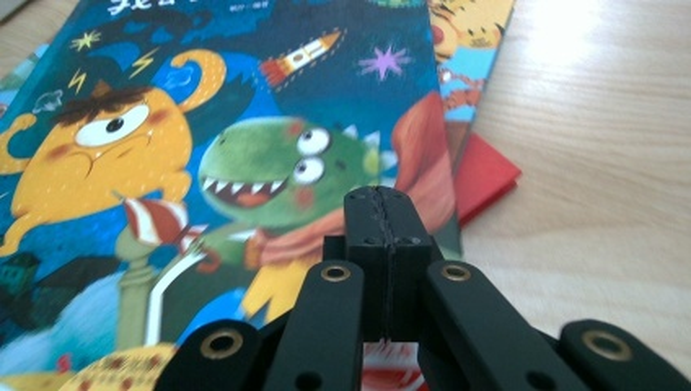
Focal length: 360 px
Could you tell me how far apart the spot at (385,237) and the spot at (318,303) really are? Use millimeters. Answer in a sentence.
The distance separating the spot at (385,237) and the spot at (318,303) is roughly 23 millimeters.
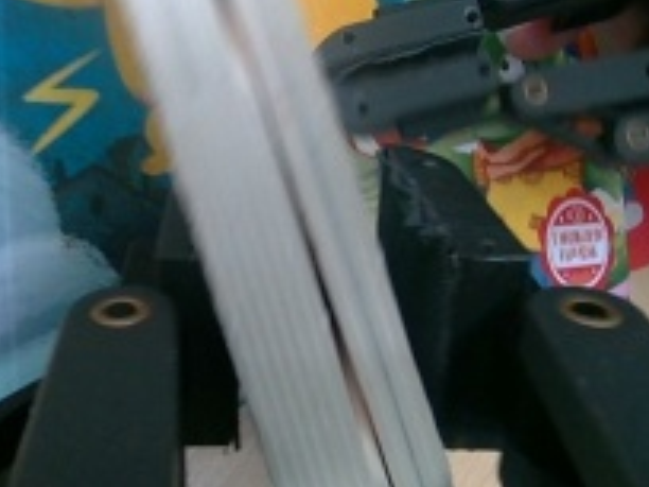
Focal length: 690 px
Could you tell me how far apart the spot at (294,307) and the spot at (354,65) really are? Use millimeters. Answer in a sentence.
The distance separating the spot at (294,307) and the spot at (354,65) is roughly 101 millimeters.
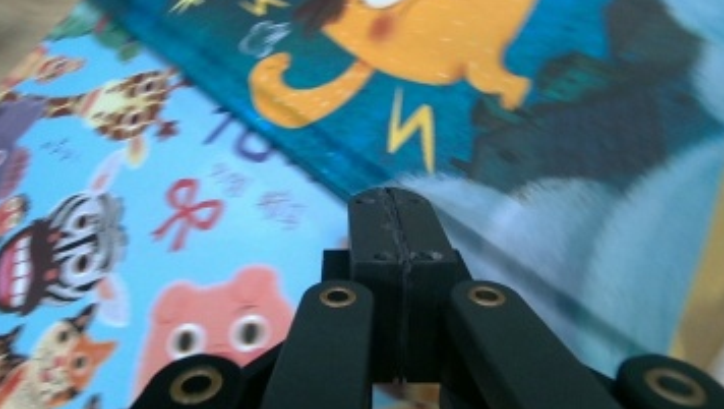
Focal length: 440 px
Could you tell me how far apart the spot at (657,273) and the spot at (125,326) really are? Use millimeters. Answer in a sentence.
The distance separating the spot at (657,273) and the spot at (125,326) is roughly 137 millimeters.
